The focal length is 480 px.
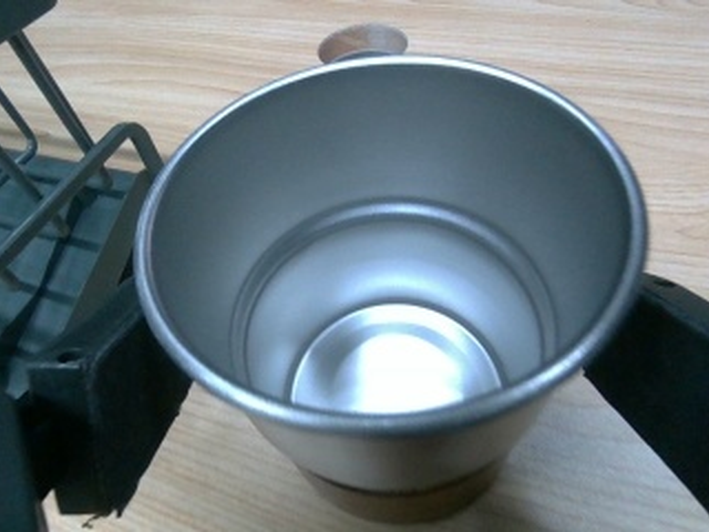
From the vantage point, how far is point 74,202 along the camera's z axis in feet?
0.501

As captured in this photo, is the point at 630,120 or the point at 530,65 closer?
the point at 630,120

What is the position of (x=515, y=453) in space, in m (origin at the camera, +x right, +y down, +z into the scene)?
(0.043, 0.050, 0.130)

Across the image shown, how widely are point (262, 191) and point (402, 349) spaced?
0.055m

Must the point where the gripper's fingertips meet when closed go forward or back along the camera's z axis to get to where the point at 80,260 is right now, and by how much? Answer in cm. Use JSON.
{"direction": "forward", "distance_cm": 3.1}

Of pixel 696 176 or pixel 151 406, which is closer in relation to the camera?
pixel 151 406

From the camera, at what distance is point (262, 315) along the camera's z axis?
0.344 feet

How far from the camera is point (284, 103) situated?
0.088 metres

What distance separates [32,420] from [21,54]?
0.090 meters

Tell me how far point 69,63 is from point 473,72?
303 millimetres

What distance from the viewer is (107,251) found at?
0.476ft

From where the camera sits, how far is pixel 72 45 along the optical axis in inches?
12.19

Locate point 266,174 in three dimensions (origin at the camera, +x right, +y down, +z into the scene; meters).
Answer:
(-0.017, -0.018, 0.094)

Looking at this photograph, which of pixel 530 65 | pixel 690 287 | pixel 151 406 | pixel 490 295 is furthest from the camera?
pixel 530 65

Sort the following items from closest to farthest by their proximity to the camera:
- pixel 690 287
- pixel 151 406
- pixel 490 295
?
pixel 151 406, pixel 490 295, pixel 690 287

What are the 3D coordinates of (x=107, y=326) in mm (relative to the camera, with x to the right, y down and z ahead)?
(-35, 9, 67)

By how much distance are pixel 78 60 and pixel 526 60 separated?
0.870 ft

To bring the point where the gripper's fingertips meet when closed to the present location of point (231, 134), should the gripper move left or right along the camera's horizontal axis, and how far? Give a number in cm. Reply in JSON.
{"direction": "left", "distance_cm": 2.8}

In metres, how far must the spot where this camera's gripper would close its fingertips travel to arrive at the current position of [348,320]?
0.018

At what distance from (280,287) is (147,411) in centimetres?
4.2

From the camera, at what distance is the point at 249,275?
3.89 inches

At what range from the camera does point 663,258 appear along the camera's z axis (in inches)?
6.37

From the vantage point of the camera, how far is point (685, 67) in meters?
0.222

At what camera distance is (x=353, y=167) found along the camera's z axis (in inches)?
3.95

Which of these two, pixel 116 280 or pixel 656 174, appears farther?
pixel 656 174

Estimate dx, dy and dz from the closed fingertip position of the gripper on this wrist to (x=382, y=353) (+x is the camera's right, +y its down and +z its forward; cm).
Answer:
(0.1, 1.6, 1.0)

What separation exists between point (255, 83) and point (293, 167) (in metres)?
0.182
